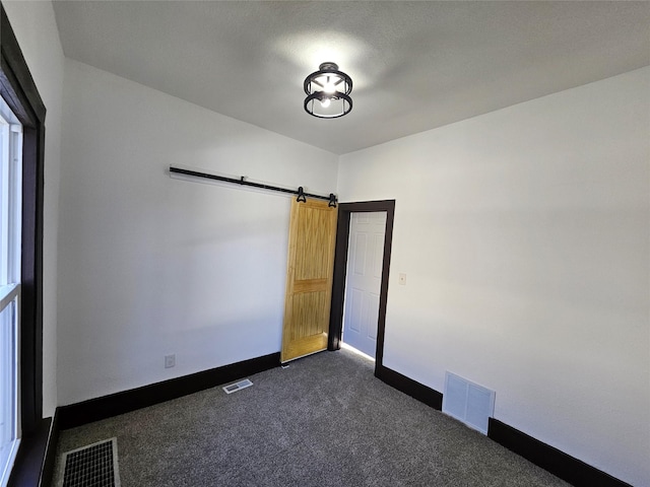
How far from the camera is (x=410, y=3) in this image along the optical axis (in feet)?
4.16

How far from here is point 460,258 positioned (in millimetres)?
2420

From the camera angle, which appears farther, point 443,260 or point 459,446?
point 443,260

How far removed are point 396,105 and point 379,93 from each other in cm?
24

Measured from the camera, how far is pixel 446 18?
1.34 meters

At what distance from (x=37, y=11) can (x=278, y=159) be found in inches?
79.0

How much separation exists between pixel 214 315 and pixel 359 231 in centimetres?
210

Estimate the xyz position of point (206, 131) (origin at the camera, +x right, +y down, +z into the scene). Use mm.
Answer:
(-1097, -1041, 2508)

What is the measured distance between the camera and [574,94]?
1.86 metres

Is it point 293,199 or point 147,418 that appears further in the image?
point 293,199

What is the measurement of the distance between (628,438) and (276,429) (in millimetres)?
2272

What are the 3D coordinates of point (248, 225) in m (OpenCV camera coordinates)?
(-0.80, -0.19, 2.83)

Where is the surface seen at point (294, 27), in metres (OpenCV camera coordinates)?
(-0.17, -1.16, 1.46)

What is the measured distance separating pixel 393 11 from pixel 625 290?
6.85 feet

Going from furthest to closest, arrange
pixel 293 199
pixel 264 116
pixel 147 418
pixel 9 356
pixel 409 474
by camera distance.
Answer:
pixel 293 199
pixel 264 116
pixel 147 418
pixel 409 474
pixel 9 356

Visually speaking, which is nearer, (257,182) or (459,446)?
(459,446)

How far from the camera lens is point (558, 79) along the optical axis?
1.78 m

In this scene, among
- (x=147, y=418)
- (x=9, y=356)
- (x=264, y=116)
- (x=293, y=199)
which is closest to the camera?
(x=9, y=356)

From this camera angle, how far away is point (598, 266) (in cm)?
174

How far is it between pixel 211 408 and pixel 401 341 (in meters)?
1.89

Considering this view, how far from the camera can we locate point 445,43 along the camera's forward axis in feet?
4.93

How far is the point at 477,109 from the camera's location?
87.8 inches

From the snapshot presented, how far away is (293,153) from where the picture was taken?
317 cm
